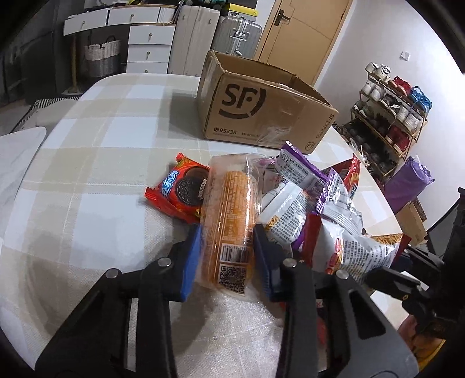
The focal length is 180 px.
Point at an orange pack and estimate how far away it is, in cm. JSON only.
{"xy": [230, 221], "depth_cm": 11.5}
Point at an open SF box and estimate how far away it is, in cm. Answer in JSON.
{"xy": [261, 116], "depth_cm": 24.9}
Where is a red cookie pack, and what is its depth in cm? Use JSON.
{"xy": [177, 192], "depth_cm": 16.9}
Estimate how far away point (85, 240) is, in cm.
12.6
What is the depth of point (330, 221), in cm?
12.8
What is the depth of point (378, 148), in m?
1.37
